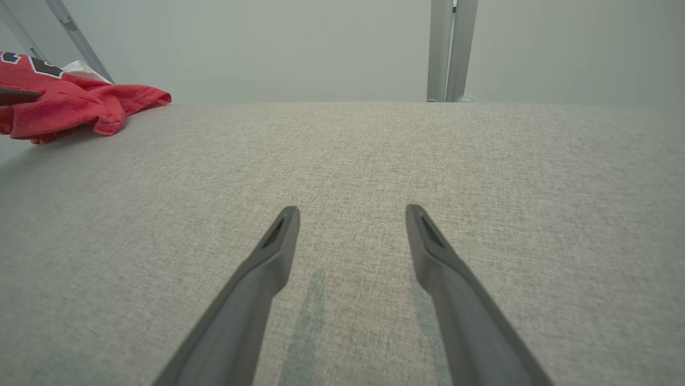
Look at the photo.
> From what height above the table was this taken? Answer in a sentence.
The camera is 4.6 in above the table.
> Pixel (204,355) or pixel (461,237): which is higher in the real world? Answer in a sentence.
The one that's higher is pixel (204,355).
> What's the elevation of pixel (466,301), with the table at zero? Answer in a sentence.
Pixel (466,301) is 1.8 in above the table.
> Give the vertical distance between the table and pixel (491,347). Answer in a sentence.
Relative to the table, the height of pixel (491,347) is 1.9 in.
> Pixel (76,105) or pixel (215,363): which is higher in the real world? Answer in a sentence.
The one that's higher is pixel (215,363).
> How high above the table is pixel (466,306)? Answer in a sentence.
Measured up from the table, pixel (466,306) is at 1.8 in.
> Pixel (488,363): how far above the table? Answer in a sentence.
Measured up from the table, pixel (488,363) is at 1.9 in.
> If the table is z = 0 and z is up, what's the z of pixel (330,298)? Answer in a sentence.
Pixel (330,298) is 0.0 in above the table.
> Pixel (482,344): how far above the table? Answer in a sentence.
Measured up from the table, pixel (482,344) is at 1.9 in.
